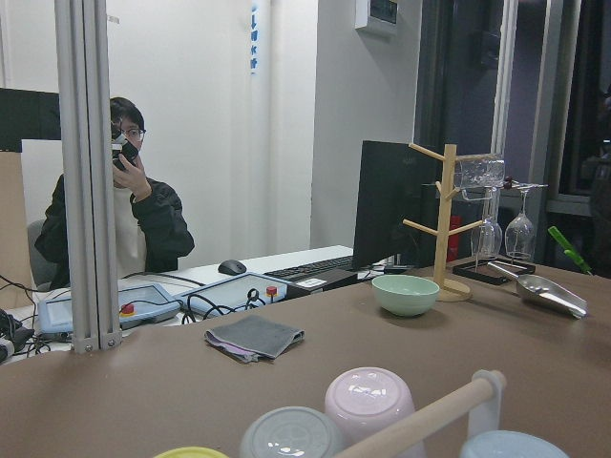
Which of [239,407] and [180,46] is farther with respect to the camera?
[180,46]

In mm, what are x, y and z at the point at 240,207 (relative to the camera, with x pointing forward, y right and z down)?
(2926, -434, -159)

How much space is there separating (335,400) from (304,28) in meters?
2.506

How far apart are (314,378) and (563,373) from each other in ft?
1.228

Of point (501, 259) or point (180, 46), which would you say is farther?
point (180, 46)

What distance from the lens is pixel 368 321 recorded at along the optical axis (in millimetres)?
851

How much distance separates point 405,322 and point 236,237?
2.244 metres

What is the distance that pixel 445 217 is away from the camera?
39.84 inches

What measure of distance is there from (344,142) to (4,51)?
1.779 meters

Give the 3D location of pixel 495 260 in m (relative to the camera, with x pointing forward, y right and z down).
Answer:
(1.309, 0.560, 0.087)

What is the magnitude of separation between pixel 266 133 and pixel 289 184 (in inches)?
14.06

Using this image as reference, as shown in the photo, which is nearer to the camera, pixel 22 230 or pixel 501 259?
pixel 22 230

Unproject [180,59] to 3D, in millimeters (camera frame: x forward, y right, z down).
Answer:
(2585, -728, -1002)

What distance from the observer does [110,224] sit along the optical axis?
67.3cm

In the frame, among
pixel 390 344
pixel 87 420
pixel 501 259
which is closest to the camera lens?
pixel 87 420

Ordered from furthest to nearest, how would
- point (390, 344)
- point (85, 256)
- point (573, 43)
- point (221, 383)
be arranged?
point (573, 43) → point (390, 344) → point (85, 256) → point (221, 383)

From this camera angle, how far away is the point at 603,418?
1.791 feet

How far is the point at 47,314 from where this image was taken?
3.422 feet

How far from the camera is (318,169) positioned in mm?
2591

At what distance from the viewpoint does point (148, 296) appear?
3.796 feet

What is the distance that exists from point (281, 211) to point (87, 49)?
7.102 ft

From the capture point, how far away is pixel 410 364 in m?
0.682

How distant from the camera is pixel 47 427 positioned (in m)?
0.496
